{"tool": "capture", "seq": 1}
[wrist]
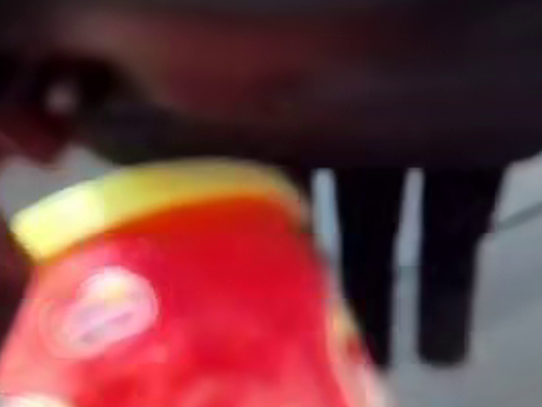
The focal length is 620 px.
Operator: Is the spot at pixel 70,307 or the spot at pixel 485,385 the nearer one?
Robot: The spot at pixel 70,307
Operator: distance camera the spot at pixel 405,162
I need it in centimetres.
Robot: 8.0 cm
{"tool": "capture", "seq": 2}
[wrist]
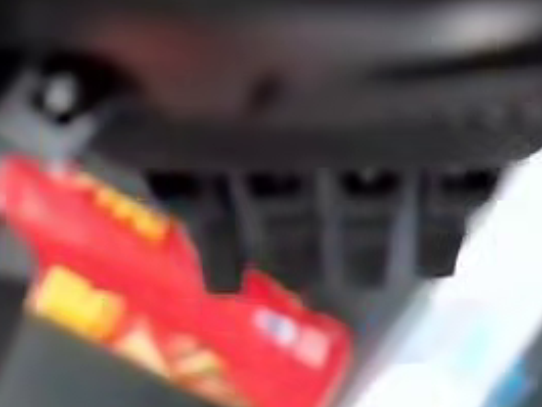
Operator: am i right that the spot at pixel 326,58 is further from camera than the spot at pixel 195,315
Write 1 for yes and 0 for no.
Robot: 0
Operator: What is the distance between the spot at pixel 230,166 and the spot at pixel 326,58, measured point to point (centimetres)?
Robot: 2.0 cm
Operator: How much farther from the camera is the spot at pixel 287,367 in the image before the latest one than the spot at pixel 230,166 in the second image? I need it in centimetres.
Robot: 2.5 cm
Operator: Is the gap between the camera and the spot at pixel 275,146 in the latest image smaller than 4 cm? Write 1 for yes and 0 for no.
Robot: 0
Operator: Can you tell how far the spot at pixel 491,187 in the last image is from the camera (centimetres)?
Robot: 8.1 cm
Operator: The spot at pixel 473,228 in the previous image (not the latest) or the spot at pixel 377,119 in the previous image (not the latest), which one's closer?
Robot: The spot at pixel 377,119 in the previous image (not the latest)
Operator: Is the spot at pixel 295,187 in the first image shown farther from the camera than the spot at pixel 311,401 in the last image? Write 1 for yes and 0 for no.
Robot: 0
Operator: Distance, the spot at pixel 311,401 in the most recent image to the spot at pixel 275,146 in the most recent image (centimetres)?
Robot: 22.8 cm
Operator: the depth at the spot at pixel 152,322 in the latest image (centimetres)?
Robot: 27.0 cm
